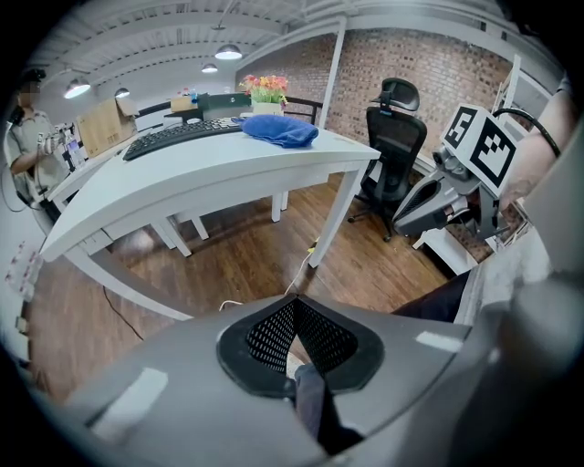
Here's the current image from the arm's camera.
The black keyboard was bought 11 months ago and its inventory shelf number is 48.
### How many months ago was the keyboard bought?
The keyboard was bought 11 months ago.

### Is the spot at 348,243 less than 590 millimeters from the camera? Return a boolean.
False

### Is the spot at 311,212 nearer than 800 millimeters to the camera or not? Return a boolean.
False

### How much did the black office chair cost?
Can't tell from the photo.

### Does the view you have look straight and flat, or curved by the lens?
It looks curved, with strong fisheye distortion and dark corners.

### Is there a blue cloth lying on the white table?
Yes, a blue cloth is lying on the white table.

